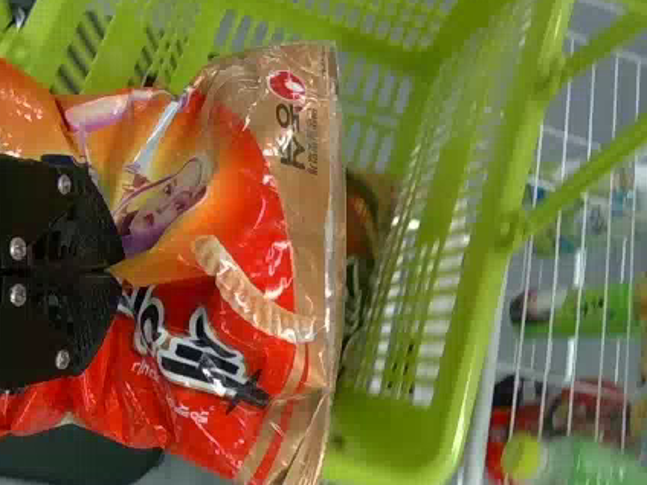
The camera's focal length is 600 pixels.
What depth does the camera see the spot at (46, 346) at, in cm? ~13.8 cm
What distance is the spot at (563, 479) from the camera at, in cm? ~38.7 cm
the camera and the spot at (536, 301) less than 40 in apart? yes
